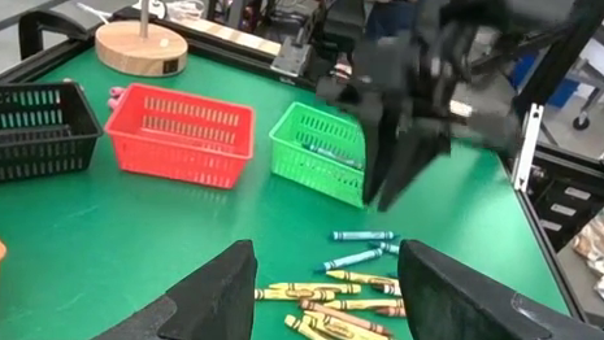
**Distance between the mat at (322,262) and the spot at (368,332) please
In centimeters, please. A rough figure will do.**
9

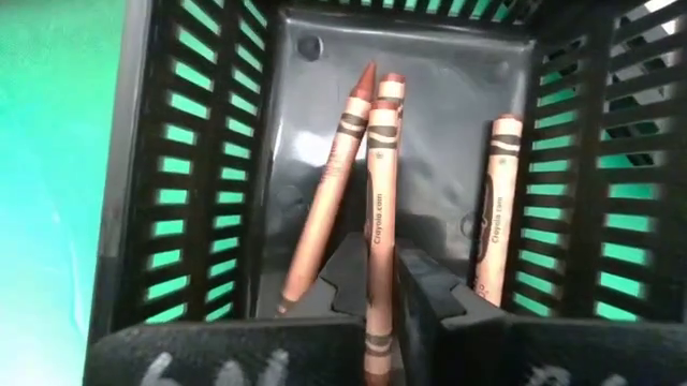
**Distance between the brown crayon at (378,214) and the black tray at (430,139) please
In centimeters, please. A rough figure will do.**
4

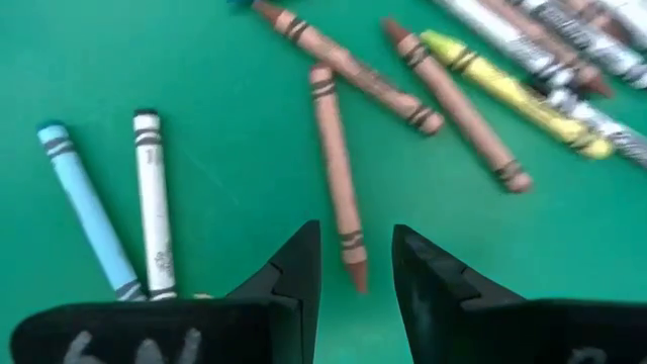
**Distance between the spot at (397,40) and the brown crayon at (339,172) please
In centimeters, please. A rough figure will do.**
6

